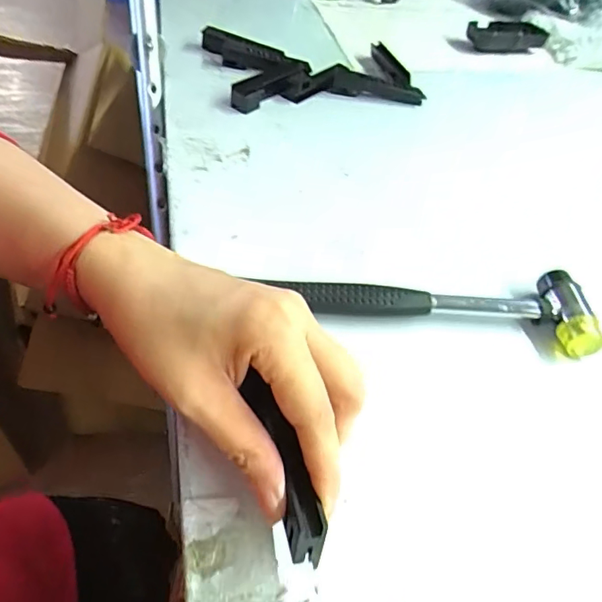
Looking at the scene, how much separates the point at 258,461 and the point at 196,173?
0.887ft

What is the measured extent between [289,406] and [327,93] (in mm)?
411

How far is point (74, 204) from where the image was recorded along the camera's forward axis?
265 millimetres

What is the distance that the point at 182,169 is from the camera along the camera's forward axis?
40.1cm

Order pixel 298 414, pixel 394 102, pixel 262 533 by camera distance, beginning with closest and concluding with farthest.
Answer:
pixel 298 414 < pixel 262 533 < pixel 394 102

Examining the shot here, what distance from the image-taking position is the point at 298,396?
18.8cm

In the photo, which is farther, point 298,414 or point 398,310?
point 398,310

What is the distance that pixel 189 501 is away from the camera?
22.3cm

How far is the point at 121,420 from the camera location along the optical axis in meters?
0.994

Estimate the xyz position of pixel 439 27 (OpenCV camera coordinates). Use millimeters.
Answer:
(221, -435, 778)

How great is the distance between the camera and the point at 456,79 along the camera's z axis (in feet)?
1.896

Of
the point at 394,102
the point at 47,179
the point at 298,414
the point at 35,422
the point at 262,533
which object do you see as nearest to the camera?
the point at 298,414

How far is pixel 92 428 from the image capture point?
1000 millimetres

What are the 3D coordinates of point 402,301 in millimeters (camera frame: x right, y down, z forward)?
(62, 0, 299)

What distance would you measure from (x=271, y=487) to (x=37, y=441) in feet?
3.194

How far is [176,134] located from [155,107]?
0.078 m

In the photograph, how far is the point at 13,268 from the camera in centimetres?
25.8

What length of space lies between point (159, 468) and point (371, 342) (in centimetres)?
83.7

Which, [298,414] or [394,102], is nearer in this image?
[298,414]

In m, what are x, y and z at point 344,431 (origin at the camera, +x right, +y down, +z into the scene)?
(0.018, 0.055, 0.207)

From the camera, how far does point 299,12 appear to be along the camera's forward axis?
0.705 m

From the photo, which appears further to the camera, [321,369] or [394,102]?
[394,102]

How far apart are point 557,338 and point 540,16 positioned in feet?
1.983
